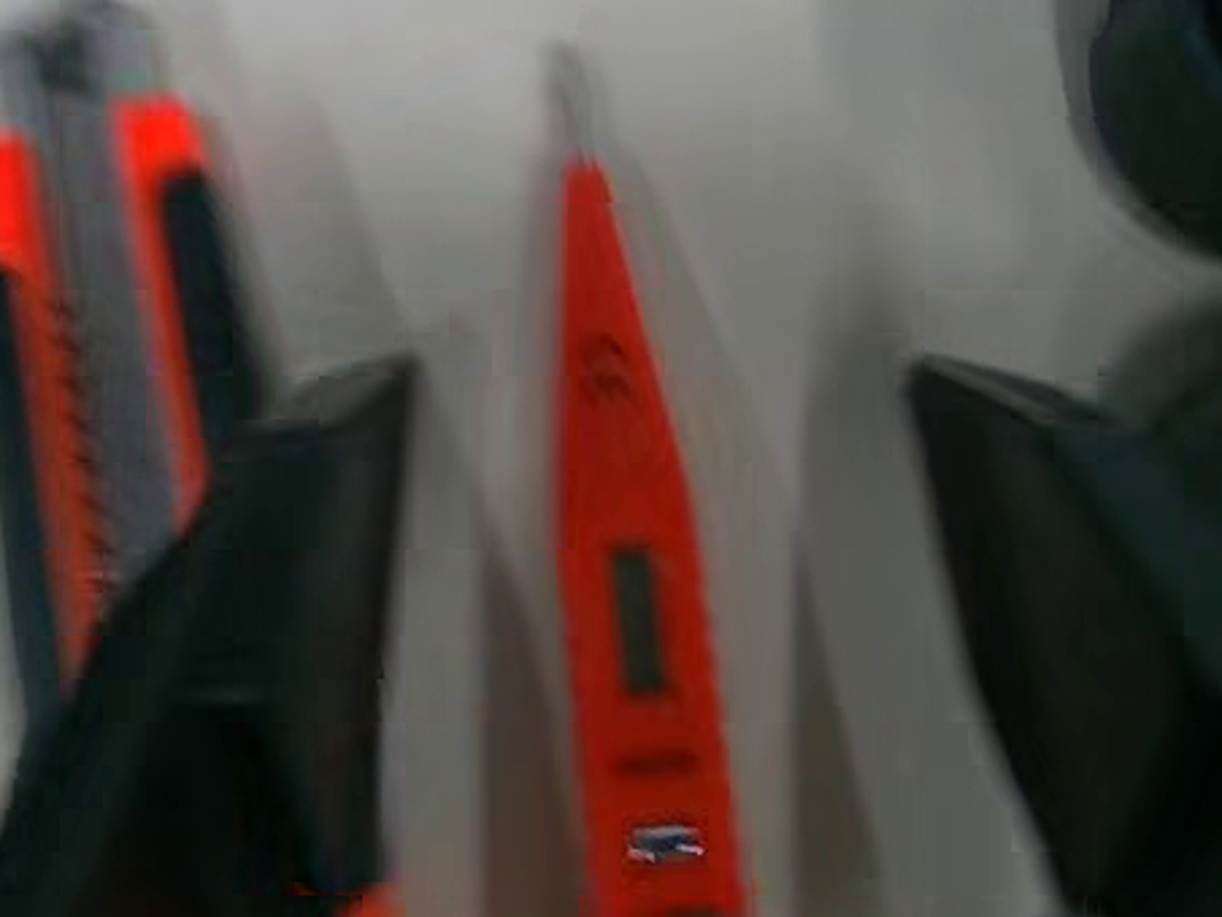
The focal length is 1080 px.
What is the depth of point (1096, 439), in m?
0.08
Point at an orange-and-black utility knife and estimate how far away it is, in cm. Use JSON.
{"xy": [68, 363], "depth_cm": 11.6}
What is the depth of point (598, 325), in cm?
12.6
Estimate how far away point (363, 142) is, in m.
0.13
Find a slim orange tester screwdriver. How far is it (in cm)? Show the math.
Pixel: (623, 577)
Endpoints: (558, 508), (687, 495)
Apparent size = sqrt((687 - 558)^2 + (508 - 495)^2) = 130 px
Actual size ≈ 1.4 cm
Depth = focal length * actual size / apparent size = 1080 * 1.4 / 130 = 11.6 cm
